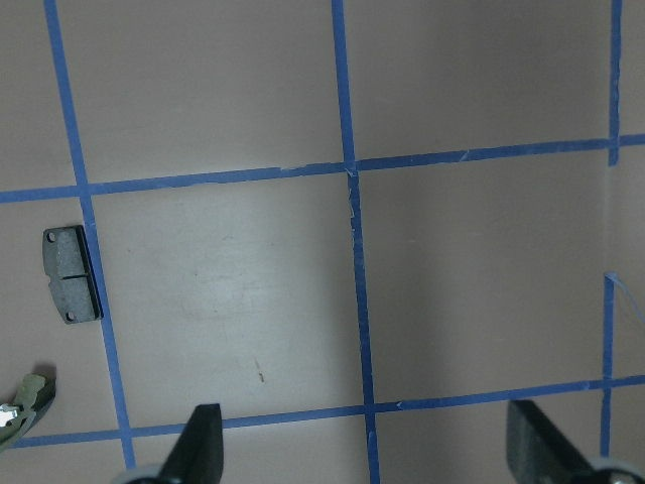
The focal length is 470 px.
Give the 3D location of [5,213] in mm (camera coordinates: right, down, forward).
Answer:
(-287, -27, 418)

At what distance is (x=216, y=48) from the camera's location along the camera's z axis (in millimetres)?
401

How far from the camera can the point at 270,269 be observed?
0.44 m

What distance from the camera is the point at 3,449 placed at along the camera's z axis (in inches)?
16.71

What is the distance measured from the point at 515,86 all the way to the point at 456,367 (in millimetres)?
270

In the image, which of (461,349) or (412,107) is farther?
(461,349)

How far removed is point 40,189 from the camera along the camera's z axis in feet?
1.36

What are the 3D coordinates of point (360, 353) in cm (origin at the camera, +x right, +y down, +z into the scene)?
(3.4, 10.7, 45.5)

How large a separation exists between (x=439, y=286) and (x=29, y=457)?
0.44 m

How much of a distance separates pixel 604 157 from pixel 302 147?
0.911 ft

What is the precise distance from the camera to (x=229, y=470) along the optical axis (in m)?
0.47

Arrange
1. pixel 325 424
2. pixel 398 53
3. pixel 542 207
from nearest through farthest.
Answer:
pixel 398 53, pixel 542 207, pixel 325 424

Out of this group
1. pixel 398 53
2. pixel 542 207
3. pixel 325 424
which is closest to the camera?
pixel 398 53

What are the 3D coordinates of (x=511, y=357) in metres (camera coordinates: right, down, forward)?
(0.184, 0.112, 0.462)

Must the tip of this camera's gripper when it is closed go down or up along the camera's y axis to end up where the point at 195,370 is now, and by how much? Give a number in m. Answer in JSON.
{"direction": "down", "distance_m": 0.065}

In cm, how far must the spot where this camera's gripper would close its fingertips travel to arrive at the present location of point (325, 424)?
33.1

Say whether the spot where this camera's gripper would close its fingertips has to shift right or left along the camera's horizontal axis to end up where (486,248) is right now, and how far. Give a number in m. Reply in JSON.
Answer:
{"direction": "right", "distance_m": 0.140}

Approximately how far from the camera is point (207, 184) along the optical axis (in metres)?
0.42

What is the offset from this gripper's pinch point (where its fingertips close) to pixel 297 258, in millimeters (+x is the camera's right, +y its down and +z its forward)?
(-38, -44, 276)

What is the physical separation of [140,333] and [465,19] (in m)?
0.41

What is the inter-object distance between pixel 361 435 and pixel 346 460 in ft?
0.10

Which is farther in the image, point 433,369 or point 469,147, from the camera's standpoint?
point 433,369

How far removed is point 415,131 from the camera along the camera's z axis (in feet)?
1.38

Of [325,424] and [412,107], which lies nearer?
[412,107]

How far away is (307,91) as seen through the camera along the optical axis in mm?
410

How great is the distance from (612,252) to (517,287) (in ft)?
0.32

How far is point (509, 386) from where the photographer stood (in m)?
0.47
